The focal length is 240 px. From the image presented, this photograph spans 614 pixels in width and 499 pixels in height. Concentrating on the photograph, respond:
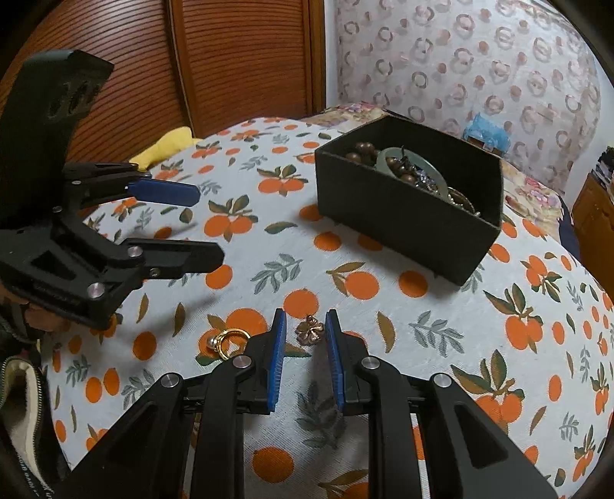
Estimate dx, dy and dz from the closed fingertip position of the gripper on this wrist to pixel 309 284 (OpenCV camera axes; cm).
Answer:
(0.1, -2.0, 2.1)

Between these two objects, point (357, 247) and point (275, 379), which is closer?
point (275, 379)

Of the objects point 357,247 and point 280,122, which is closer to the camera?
point 357,247

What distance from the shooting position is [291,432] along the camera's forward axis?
0.095 meters

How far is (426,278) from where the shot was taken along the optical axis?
14.7cm

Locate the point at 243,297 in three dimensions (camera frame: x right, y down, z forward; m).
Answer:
(-0.040, 0.024, 0.147)

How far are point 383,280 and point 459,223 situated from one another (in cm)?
6.1

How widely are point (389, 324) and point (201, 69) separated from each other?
964mm

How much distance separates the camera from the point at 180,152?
0.315 meters

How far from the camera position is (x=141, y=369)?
11.4 centimetres

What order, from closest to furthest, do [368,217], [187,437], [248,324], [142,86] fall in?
[187,437] → [248,324] → [368,217] → [142,86]

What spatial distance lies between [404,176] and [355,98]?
2179 mm

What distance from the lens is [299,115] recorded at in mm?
1123

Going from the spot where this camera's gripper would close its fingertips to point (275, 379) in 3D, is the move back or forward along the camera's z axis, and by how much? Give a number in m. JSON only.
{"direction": "back", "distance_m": 0.053}

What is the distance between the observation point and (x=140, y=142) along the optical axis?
0.609 m

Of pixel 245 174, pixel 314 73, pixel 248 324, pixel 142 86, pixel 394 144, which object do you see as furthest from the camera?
pixel 314 73

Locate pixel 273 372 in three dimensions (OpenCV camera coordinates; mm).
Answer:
(-11, 40, 77)

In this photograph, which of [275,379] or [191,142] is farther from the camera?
[191,142]

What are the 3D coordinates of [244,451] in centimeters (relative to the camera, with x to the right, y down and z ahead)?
(-3.1, 9.8, 8.8)

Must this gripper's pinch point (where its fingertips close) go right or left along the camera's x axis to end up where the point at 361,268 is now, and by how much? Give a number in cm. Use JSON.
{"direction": "right", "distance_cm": 3.6}

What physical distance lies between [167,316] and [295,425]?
0.358 feet

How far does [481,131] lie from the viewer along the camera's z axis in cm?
122.2

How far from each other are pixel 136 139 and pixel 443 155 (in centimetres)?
88.7

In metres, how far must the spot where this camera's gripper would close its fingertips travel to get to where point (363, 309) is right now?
0.035

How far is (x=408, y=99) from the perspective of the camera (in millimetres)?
1501

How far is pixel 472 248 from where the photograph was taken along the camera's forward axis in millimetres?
113

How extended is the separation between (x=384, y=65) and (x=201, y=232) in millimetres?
2122
